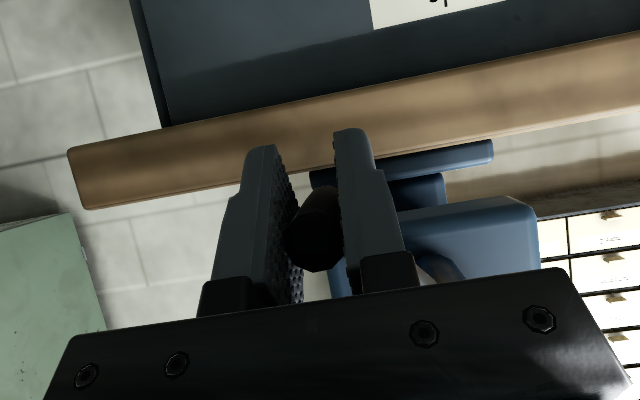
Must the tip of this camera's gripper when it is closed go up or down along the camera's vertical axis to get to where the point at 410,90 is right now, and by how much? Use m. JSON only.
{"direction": "up", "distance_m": 0.058}

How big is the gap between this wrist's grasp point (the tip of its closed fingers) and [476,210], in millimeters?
99

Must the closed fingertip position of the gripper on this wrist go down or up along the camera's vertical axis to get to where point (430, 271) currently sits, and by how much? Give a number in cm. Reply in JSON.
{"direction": "down", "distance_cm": 4.0}

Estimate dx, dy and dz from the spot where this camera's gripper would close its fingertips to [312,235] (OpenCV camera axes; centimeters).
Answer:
(-0.1, 1.7, -3.0)

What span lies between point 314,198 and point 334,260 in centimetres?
2.8

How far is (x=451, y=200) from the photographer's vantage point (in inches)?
36.31

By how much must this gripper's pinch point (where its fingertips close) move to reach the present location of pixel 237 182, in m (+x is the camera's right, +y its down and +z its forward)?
(-0.052, -0.004, 0.109)

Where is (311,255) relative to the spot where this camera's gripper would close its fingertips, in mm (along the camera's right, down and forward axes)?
(-1, 23, -29)

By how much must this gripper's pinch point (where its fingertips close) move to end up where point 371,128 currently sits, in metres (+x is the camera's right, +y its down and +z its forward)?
(0.033, -0.036, 0.094)

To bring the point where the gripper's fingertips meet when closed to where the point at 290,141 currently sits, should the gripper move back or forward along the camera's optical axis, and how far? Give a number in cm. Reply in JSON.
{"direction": "forward", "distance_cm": 10.0}

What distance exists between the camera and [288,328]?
66 millimetres

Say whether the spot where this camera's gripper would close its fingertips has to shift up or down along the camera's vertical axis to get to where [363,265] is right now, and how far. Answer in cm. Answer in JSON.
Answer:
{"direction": "down", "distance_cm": 2.1}

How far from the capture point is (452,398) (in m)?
0.053

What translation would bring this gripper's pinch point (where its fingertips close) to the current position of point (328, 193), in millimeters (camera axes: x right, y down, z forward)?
(4, 5, 0)

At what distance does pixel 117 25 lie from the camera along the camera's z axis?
914mm

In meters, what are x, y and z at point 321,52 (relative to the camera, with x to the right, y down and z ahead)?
(0.001, -0.113, 0.282)

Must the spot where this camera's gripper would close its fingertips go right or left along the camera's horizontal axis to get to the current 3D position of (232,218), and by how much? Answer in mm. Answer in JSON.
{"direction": "left", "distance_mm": 22}

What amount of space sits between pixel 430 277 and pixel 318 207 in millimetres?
74

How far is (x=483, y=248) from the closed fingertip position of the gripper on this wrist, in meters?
0.103

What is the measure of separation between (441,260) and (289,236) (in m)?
0.102
